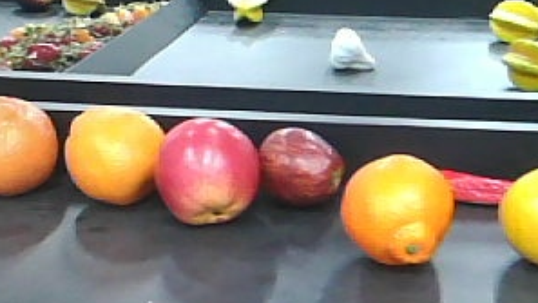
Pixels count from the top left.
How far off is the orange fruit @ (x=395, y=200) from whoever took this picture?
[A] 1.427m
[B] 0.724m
[B] 0.724m
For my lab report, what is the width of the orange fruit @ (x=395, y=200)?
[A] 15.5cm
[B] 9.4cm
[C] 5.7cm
[B] 9.4cm
